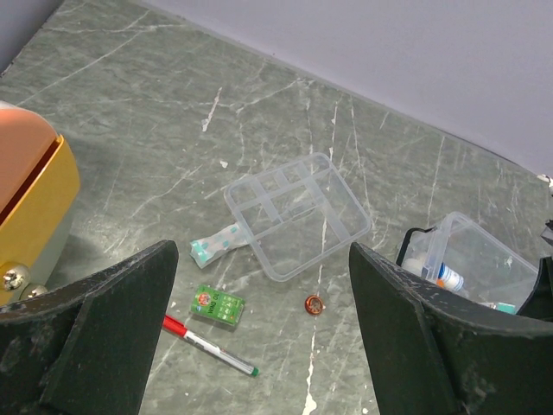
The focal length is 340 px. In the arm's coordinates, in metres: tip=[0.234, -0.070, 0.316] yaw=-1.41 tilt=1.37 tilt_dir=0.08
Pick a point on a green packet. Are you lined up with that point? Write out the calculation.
Green packet: at (212, 303)
Where the gripper would land if lowered straight down: (185, 335)
Offset right in the image ≈ 0.025 m
Offset up in the image ≈ 0.037 m
Image right, in the arm's axes = (cos(yaw), sin(yaw)) = (cos(-1.41), sin(-1.41)) = (0.160, -0.987)
Image up, in the arm's axes = (-sin(yaw), cos(yaw)) = (0.987, 0.160)
Move = offset right × image right + offset up × image up = 0.025 × (0.160, -0.987) + 0.037 × (0.987, 0.160) = (0.041, -0.019) m
New position = tip + move = (0.234, -0.070) + (0.041, -0.019) = (0.275, -0.089) m
Length of the move = √(0.041² + (-0.019)²) = 0.045 m
Lined up (within 0.02 m)? 0.045 ≥ 0.02, so no
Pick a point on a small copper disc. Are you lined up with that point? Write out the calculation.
Small copper disc: at (314, 303)
Where the gripper would land if lowered straight down: (185, 335)
Offset right in the image ≈ 0.171 m
Offset up in the image ≈ 0.052 m
Image right, in the arm's axes = (cos(yaw), sin(yaw)) = (cos(-1.41), sin(-1.41)) = (0.160, -0.987)
Image up, in the arm's axes = (-sin(yaw), cos(yaw)) = (0.987, 0.160)
Move = offset right × image right + offset up × image up = 0.171 × (0.160, -0.987) + 0.052 × (0.987, 0.160) = (0.079, -0.160) m
New position = tip + move = (0.234, -0.070) + (0.079, -0.160) = (0.313, -0.230) m
Length of the move = √(0.079² + (-0.160)²) = 0.178 m
Lined up (within 0.02 m)? 0.178 ≥ 0.02, so no
